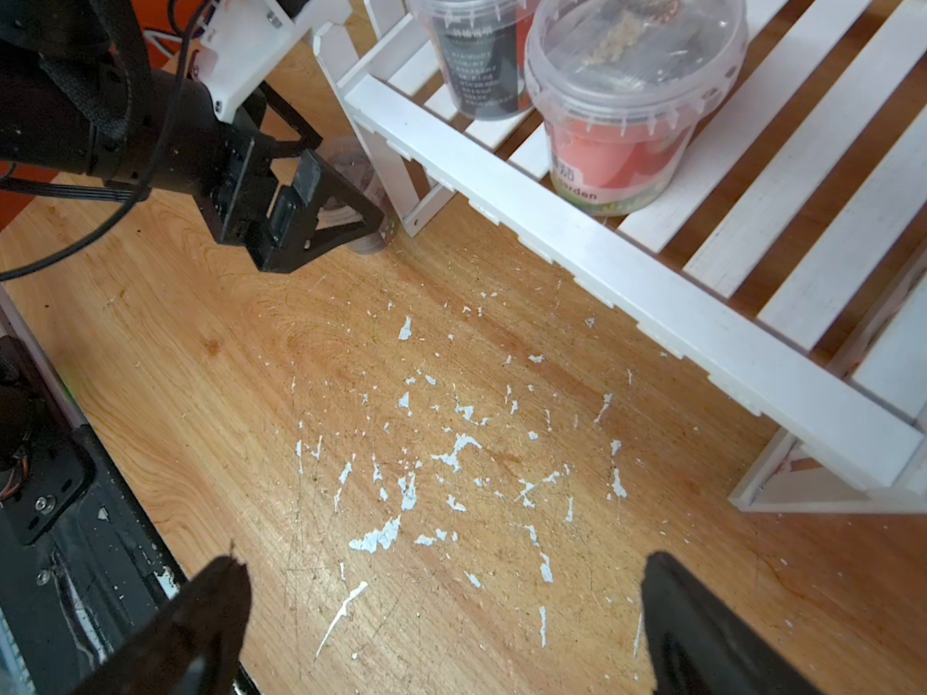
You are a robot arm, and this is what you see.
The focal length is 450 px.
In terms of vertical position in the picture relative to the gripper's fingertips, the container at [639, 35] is further up.
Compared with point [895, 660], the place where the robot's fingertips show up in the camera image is higher.
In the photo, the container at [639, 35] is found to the right of the gripper.
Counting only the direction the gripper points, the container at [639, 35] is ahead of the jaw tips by 5 in.
